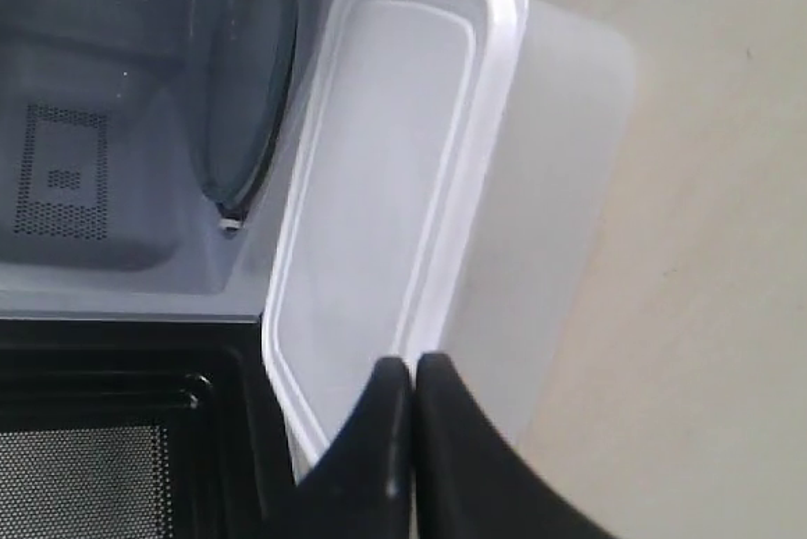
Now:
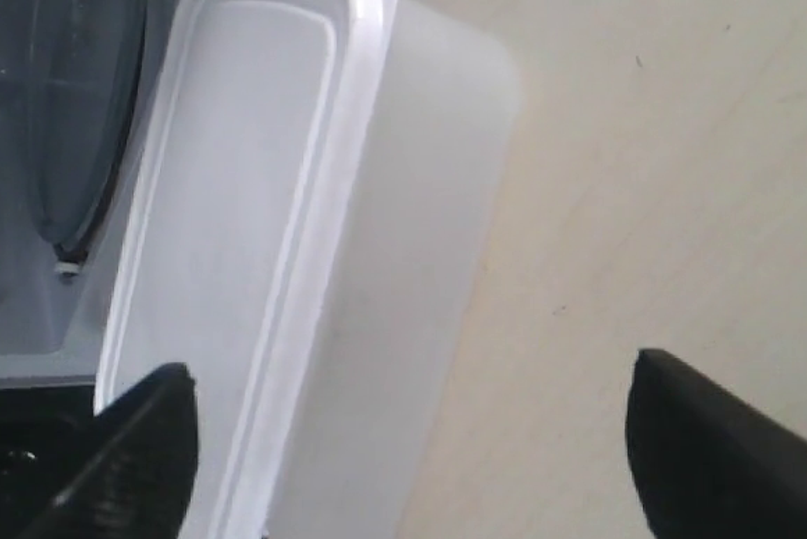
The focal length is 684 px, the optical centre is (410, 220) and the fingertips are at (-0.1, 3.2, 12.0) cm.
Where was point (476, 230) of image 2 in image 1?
[595, 200]
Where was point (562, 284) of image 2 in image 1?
[672, 249]
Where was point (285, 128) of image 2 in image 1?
[429, 113]
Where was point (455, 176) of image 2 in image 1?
[577, 153]
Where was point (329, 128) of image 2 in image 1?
[468, 115]
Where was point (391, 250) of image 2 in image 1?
[520, 217]
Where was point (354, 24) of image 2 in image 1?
[491, 28]
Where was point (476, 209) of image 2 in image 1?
[595, 182]
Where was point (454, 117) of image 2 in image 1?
[576, 102]
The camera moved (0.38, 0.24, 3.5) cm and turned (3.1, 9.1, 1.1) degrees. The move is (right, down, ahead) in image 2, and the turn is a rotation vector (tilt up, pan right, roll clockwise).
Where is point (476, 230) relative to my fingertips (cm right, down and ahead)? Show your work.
In image 1: (595, 200)
Lens distortion: small
Without the rotation = (595, 200) rotated by (-3.1, -9.1, -1.1) degrees = (482, 235)
Shift in x = 482 - 476 = 6 px, too small to triangulate
Depth ≈ 20.2 cm
Right of the camera = (x - centre x) * depth / focal length = (476 - 410) * 20.2 / 684 = 1.9 cm
Down from the camera = (y - centre y) * depth / focal length = (230 - 220) * 20.2 / 684 = 0.3 cm
Offset = (right, down, depth) - fingertips = (1.9, 0.3, 20.2) - (-0.1, 3.2, 12.0) = (2.0, -2.9, 8.2) cm
Is that point where the fingertips would close? no
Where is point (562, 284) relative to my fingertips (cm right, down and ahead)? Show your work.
In image 1: (672, 249)
Lens distortion: small, but the parallax is too slight for a reliable depth
Depth ≈ 18.0 cm
Right of the camera = (x - centre x) * depth / focal length = (562 - 410) * 18.0 / 684 = 4.0 cm
Down from the camera = (y - centre y) * depth / focal length = (284 - 220) * 18.0 / 684 = 1.7 cm
Offset = (right, down, depth) - fingertips = (4.0, 1.7, 18.0) - (-0.1, 3.2, 12.0) = (4.1, -1.5, 6.0) cm
Is that point where the fingertips would close? no
